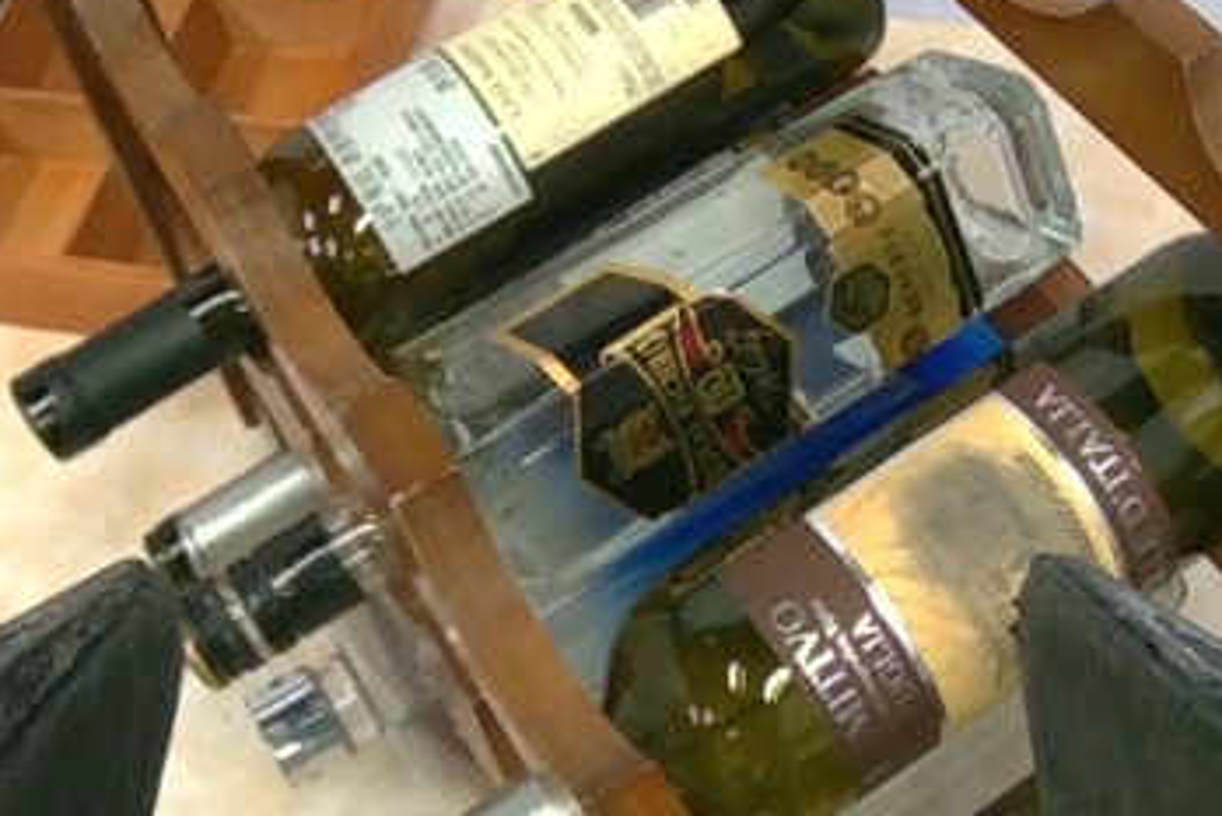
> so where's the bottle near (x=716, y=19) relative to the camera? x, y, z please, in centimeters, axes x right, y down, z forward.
2.3, -10.8, 45.9
